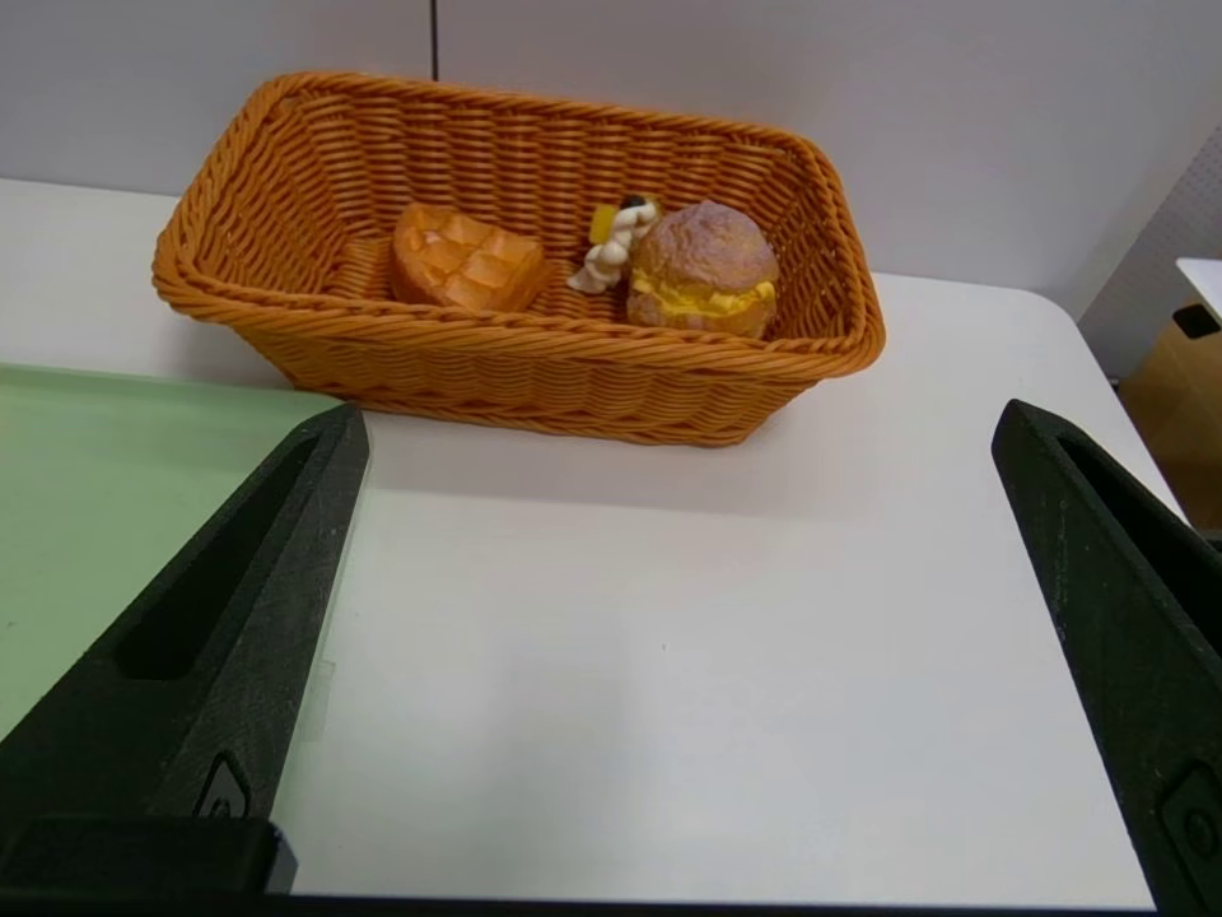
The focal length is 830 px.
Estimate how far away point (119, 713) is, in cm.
7.6
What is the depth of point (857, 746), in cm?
31.3
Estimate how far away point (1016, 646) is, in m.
0.354
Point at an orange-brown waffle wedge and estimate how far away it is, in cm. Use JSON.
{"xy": [466, 265], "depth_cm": 40.2}
